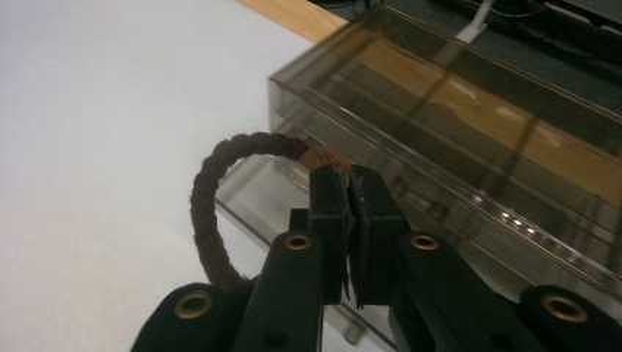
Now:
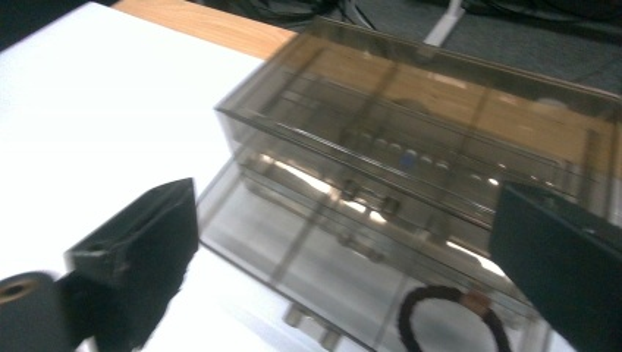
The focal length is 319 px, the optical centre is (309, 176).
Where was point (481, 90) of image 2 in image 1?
[530, 109]
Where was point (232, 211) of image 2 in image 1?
[253, 186]
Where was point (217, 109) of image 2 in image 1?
[271, 79]
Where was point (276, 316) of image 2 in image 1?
hidden
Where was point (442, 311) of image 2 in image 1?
hidden
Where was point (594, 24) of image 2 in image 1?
[607, 63]
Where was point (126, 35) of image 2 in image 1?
out of view
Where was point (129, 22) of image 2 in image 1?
out of view
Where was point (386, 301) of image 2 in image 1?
hidden
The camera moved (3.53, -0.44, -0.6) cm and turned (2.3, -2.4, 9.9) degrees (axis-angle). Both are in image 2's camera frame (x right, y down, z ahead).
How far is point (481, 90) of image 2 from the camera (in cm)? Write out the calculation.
Same point in image 1: (530, 109)
Lens distortion: small
Without the rotation = (530, 109) rotated by (-2.3, 2.4, -9.9) degrees = (534, 82)
Disparity in x = 534 - 481 = 53 px
Pixels from centre = 534 - 309 = 225 px
Depth = (focal length × move right - pixels from centre × move ahead) / disparity = (319 × 3.53 - 225 × (-0.6)) / 53 = (1126.07 - (-135)) / 53 = 1261.07 / 53 = 23.8 cm
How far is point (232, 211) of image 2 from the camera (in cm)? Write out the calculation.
Same point in image 1: (253, 186)
Lens distortion: small
Without the rotation = (253, 186) rotated by (-2.3, 2.4, -9.9) degrees = (270, 207)
Disparity in x = 270 - 232 = 38 px
Pixels from centre = 270 - 309 = -39 px
Depth = (focal length × move right - pixels from centre × move ahead) / disparity = (319 × 3.53 - (-39) × (-0.6)) / 38 = (1126.07 - 23.4) / 38 = 1102.67 / 38 = 29.0 cm
